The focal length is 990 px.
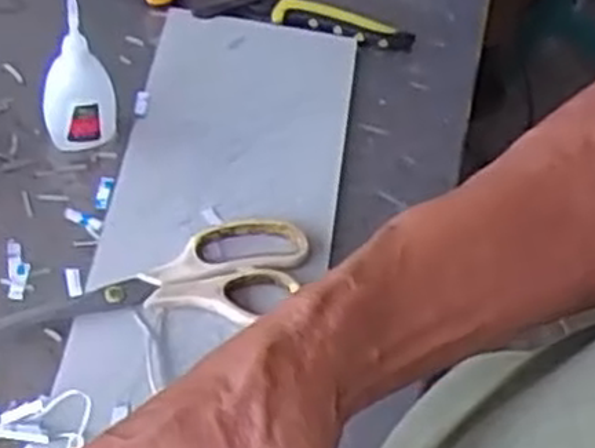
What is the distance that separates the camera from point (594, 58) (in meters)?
1.807

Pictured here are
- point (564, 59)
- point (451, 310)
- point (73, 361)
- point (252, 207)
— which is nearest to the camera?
point (451, 310)

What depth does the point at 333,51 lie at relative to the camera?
72.2 centimetres

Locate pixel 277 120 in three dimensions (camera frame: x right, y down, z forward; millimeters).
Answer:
(-14, -70, 673)

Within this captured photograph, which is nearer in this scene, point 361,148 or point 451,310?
point 451,310

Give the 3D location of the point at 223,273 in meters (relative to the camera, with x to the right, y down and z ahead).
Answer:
(-0.043, 0.029, 0.574)

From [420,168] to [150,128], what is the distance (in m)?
0.180

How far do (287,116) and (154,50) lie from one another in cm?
10.9

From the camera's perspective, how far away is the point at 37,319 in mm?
543

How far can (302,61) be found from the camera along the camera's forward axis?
714 mm

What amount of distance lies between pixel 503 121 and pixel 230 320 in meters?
1.258

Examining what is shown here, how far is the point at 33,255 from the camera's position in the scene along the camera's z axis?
57.6 cm

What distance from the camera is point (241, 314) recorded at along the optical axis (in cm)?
56.3

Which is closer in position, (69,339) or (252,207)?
(69,339)

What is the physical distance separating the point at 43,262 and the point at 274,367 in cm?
31.4

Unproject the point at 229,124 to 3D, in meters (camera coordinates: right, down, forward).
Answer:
(-0.046, -0.066, 0.660)

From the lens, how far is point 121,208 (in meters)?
0.605

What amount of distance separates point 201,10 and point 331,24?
0.095m

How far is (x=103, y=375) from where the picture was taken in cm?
53.1

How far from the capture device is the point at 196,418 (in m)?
0.283

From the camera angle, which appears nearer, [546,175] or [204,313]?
[546,175]

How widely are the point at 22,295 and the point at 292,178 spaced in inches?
7.35

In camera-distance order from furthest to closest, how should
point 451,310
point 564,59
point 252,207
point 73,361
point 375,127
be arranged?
point 564,59 > point 375,127 > point 252,207 > point 73,361 > point 451,310
